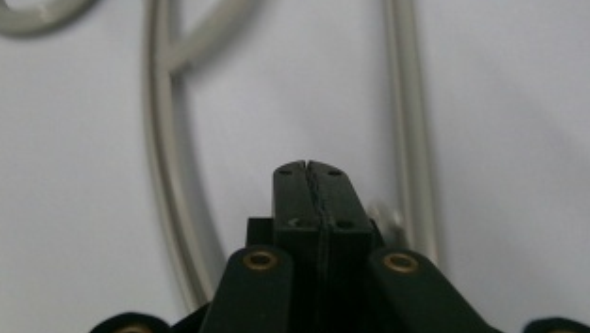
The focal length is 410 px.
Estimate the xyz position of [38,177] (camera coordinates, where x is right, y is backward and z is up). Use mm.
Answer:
(-95, -145, -4)

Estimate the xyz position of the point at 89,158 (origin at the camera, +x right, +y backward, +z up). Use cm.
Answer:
(-7.7, -14.7, 0.3)

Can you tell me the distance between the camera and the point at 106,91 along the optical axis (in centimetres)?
15.8

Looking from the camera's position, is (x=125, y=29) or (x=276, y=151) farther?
(x=125, y=29)

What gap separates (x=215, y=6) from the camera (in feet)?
0.564

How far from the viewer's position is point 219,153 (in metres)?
0.146

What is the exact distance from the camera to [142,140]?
0.149 meters

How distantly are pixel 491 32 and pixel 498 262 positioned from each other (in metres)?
0.087

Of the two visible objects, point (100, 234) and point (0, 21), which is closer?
point (100, 234)

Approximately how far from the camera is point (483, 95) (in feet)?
0.495

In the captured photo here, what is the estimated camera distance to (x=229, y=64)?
161 mm

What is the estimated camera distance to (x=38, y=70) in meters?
0.164

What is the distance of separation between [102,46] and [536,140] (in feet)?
0.556

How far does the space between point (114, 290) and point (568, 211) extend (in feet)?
0.478

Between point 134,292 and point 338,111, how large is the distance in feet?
0.303

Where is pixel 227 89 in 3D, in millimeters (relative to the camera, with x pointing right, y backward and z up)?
(-26, -156, 30)

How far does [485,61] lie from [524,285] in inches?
3.15

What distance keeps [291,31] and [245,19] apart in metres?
0.020

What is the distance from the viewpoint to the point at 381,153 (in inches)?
5.66

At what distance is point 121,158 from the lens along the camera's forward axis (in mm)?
147

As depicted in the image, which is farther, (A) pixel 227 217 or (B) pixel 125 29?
(B) pixel 125 29
